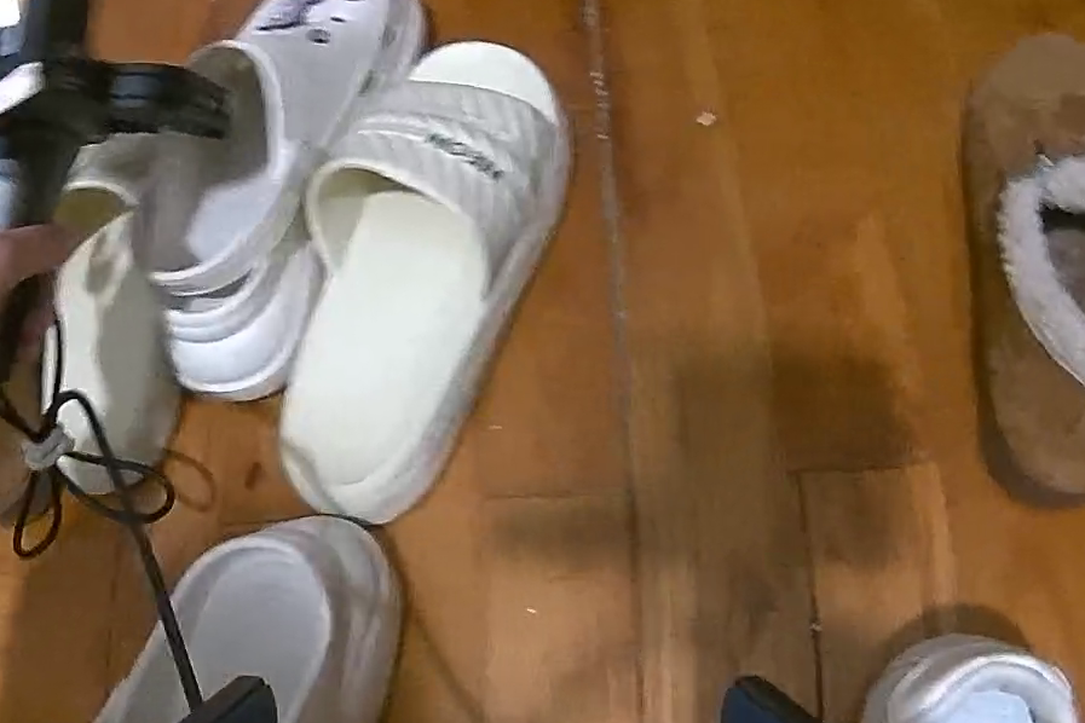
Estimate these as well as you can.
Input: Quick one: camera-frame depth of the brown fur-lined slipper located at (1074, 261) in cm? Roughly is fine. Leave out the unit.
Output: 30
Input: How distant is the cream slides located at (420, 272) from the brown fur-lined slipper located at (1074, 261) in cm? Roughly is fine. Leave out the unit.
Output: 29
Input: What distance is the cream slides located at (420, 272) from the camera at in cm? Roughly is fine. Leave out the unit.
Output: 42
